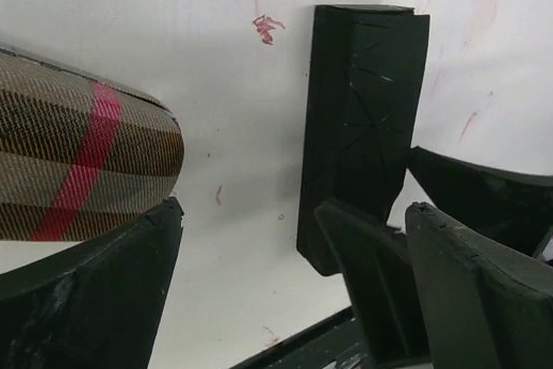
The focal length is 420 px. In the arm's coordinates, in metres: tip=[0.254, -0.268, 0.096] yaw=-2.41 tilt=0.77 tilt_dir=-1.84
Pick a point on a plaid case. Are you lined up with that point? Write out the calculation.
Plaid case: at (77, 153)
Spot straight below the gripper: (195, 137)
Gap right in the picture ~ -0.057 m
Gap up in the picture ~ 0.025 m (as if seen from straight overhead; perspective puts the point's pixel below the landing spot)
Picture right, in the arm's axes = (cos(yaw), sin(yaw)) = (cos(-2.41), sin(-2.41)) = (-0.744, -0.668)
Picture up, in the arm's axes = (-sin(yaw), cos(yaw)) = (0.668, -0.744)
Move = gap right * picture right + gap up * picture up = -0.057 * (-0.744, -0.668) + 0.025 * (0.668, -0.744) = (0.059, 0.019) m
Goal = tip + move = (0.254, -0.268) + (0.059, 0.019) = (0.313, -0.249) m
Length of the move = sqrt(0.059**2 + 0.019**2) = 0.062 m
Lined up (within 0.02 m)? 0.062 >= 0.02, so no
